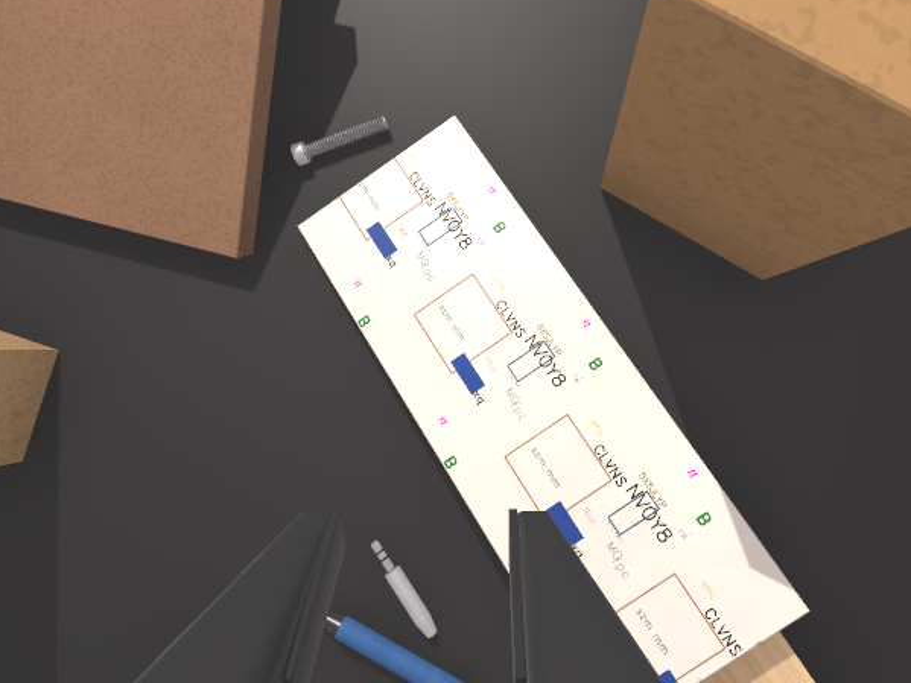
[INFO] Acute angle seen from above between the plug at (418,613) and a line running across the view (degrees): 56
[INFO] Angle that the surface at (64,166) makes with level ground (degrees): 18
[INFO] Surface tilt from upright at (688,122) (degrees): 0
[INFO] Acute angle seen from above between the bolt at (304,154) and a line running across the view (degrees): 19
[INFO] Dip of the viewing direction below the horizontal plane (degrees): 82
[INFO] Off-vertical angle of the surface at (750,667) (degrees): 90
